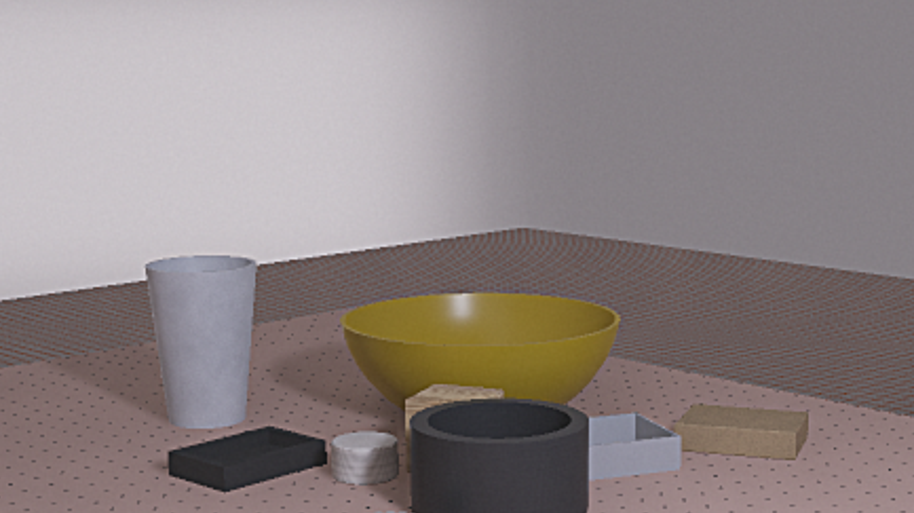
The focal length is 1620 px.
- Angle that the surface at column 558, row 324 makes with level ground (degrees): 68
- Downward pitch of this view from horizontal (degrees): 9
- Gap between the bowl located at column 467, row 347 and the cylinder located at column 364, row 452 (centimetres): 6
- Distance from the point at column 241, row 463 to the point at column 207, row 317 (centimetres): 14
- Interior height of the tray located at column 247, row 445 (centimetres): 1
